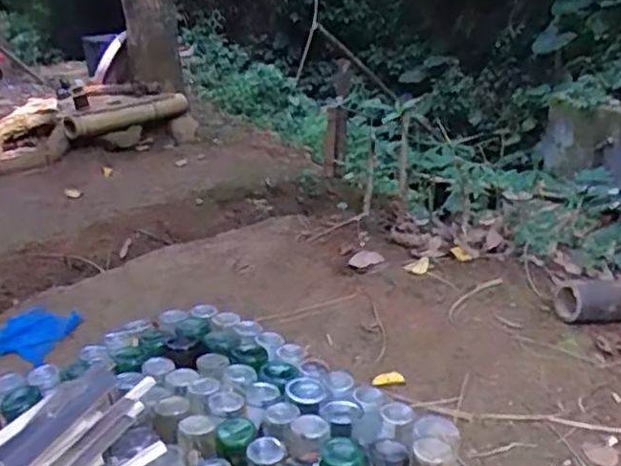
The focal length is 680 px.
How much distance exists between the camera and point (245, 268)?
2118 millimetres

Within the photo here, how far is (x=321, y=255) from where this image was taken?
222.3cm

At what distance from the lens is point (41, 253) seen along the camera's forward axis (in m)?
2.36

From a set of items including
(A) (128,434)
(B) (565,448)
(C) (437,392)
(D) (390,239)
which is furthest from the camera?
(D) (390,239)

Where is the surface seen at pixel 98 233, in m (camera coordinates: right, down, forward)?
(-0.813, 0.004, 2.567)

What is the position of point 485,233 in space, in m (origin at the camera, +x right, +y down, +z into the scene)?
(0.676, 0.001, 2.714)

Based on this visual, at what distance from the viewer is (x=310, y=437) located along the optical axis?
3.360 feet

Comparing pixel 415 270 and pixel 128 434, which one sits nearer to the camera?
pixel 128 434

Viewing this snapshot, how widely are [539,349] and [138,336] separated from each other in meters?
0.94

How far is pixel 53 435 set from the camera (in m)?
0.97

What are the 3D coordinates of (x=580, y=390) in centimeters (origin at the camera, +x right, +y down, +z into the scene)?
(57.2, 33.7, 149.8)

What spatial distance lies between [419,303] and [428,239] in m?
0.44

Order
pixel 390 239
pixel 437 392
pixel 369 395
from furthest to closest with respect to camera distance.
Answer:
pixel 390 239, pixel 437 392, pixel 369 395

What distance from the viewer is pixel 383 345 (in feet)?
5.38

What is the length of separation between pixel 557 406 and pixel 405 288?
626 millimetres

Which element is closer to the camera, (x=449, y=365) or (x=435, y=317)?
(x=449, y=365)

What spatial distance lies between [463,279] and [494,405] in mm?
610

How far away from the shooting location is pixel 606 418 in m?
1.42

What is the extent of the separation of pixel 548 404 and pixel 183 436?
0.80 meters

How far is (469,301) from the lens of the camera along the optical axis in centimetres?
186.2

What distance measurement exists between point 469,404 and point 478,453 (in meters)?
0.15

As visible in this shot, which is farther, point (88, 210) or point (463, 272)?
point (88, 210)

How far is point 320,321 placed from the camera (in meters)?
1.82
